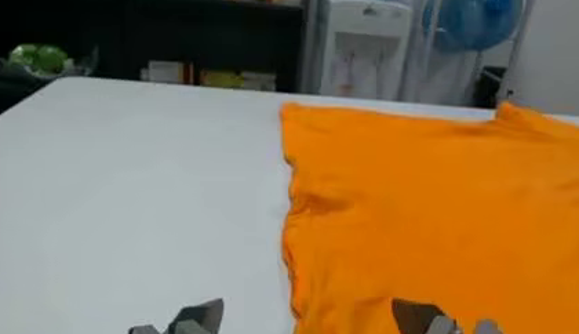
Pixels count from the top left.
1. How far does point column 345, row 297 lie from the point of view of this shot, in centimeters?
27.1 cm
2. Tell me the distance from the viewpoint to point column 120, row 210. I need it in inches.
13.7 in
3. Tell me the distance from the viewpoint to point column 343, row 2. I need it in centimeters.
154.9 cm
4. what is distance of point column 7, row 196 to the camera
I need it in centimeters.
35.2 cm
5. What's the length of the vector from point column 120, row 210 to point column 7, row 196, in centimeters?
9.1 cm
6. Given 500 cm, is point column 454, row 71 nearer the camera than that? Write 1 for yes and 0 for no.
1
